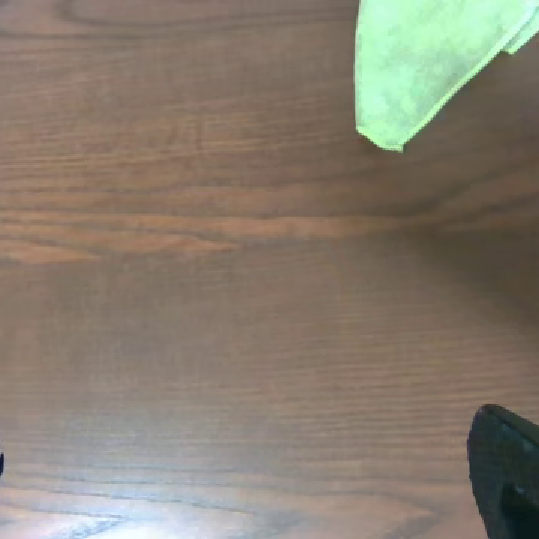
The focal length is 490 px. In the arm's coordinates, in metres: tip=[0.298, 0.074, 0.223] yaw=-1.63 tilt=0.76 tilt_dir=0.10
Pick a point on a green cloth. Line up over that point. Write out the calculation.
Green cloth: at (428, 39)
Where the gripper would land: (279, 434)
Error right in the image ≈ 0.121 m
Error up in the image ≈ 0.280 m
Image right, in the arm's axes = (cos(yaw), sin(yaw)) = (cos(-1.63), sin(-1.63)) = (-0.059, -0.998)
Image up, in the arm's axes = (-sin(yaw), cos(yaw)) = (0.998, -0.059)
Move = error right × image right + error up × image up = 0.121 × (-0.059, -0.998) + 0.280 × (0.998, -0.059) = (0.272, -0.137) m
Goal = tip + move = (0.298, 0.074) + (0.272, -0.137) = (0.570, -0.063) m
Length of the move = √(0.272² + (-0.137)²) = 0.305 m
Already lined up (within 0.02 m)? 0.305 ≥ 0.02, so no
